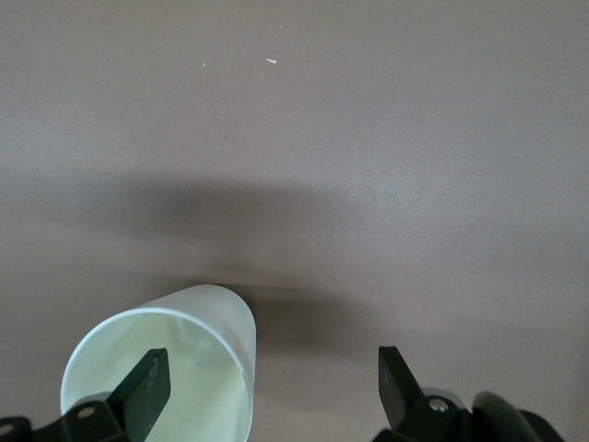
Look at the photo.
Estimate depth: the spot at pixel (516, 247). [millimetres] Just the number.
209

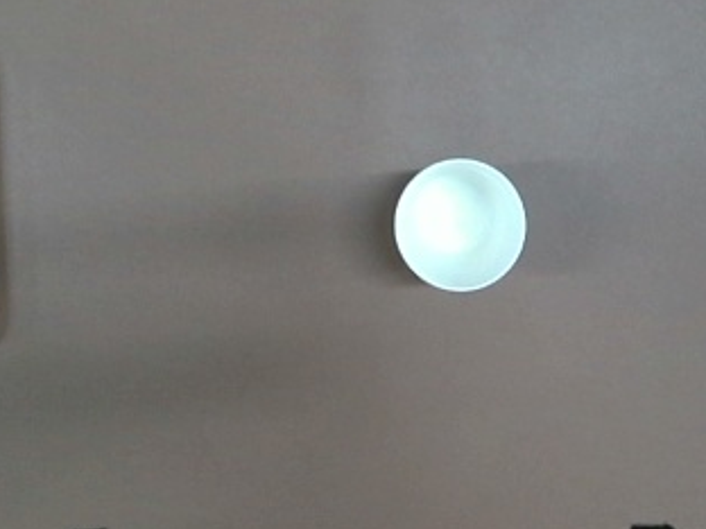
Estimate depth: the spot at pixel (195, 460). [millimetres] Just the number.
622

